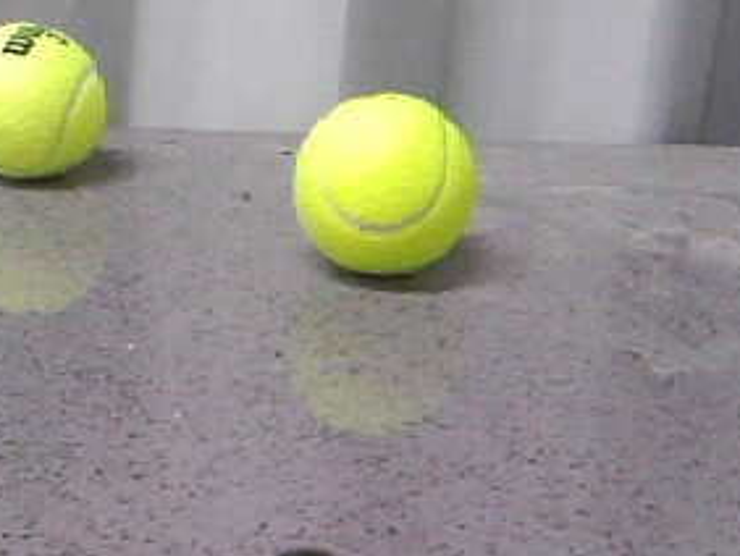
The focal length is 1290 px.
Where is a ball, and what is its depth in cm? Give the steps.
Location: (27, 90)
Edges: (27, 24), (27, 177)
Size in the image = 177 − 24 = 153 px
Physical size ≈ 6.5 cm
Distance from the camera = focal length × physical size ÷ size in the image = 1290 × 6.5 ÷ 153 = 54.8 cm
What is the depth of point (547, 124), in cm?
69.8
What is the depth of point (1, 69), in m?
0.540
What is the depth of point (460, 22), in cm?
68.6
